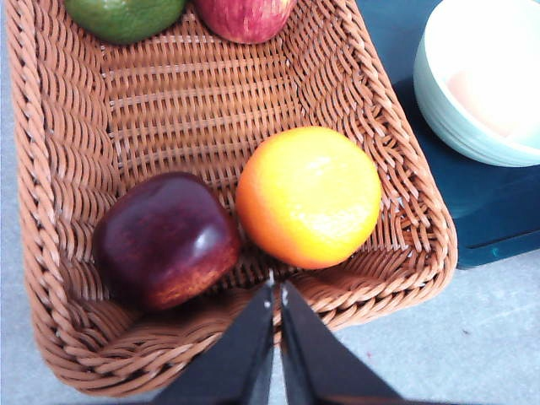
Horizontal move in the image needed to bring the dark red fruit @ column 165, row 242 to the orange fruit @ column 308, row 193: right.
To bring the green fruit @ column 119, row 21 to the horizontal middle of the image, push it to the right.
Looking at the image, the green fruit @ column 119, row 21 is positioned relative to the orange fruit @ column 308, row 193 in this vertical direction: up.
Vertical direction in the photo, the green fruit @ column 119, row 21 to the dark red fruit @ column 165, row 242: down.
